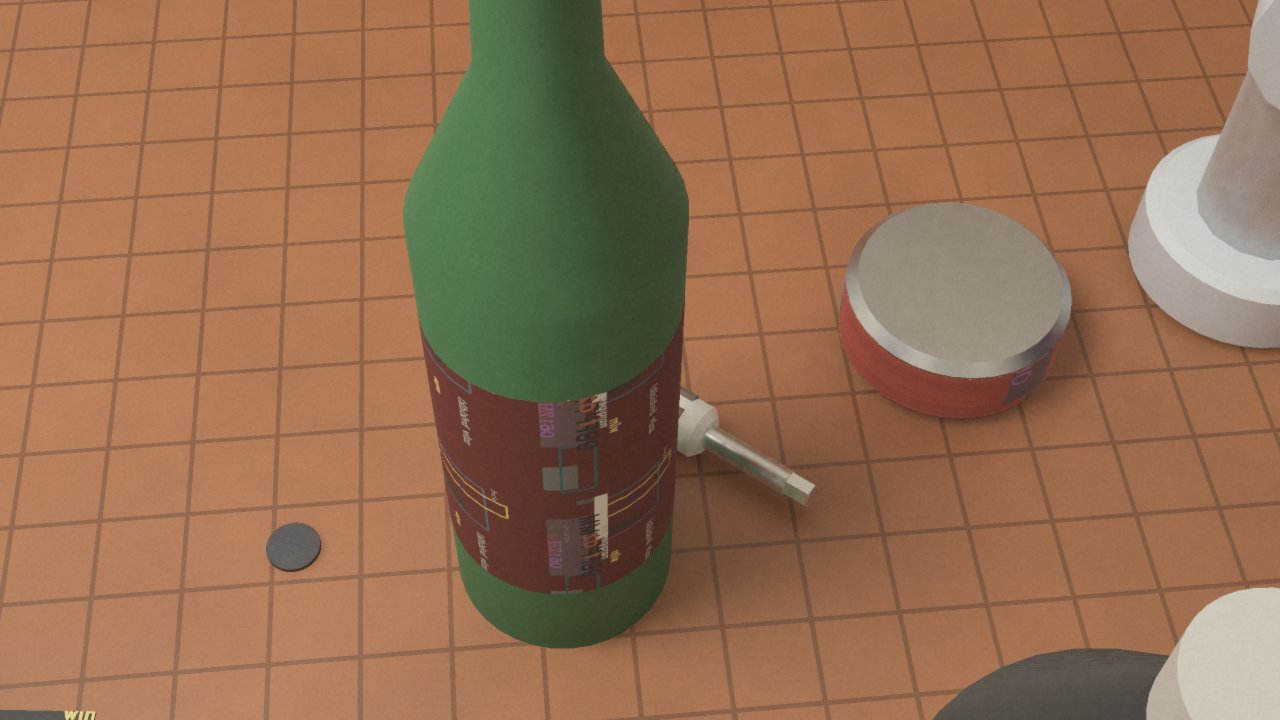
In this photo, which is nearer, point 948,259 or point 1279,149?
point 1279,149

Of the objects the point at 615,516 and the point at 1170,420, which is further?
the point at 1170,420

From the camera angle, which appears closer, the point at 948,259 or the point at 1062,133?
the point at 948,259

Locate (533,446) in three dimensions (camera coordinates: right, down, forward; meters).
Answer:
(-0.030, 0.024, 0.456)

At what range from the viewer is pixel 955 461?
1.988 ft

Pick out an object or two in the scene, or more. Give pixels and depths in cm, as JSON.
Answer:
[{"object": "coin", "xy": [293, 547], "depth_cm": 57.9}]

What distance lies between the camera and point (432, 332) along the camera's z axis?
0.44 meters

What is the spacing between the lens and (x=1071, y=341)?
639 mm

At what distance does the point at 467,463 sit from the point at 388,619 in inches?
4.31

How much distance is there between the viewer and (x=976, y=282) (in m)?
0.61

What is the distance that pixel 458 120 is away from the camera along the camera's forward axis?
39.5cm

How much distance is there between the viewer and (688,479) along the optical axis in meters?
0.60

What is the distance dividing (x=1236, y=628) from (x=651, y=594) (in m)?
0.35

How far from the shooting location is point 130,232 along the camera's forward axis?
66.7 cm

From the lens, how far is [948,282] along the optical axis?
0.61 meters

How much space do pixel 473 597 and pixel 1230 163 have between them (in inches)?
12.61

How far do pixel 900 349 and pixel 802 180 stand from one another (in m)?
0.12

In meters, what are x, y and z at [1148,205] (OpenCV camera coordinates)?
(0.200, -0.061, 0.639)
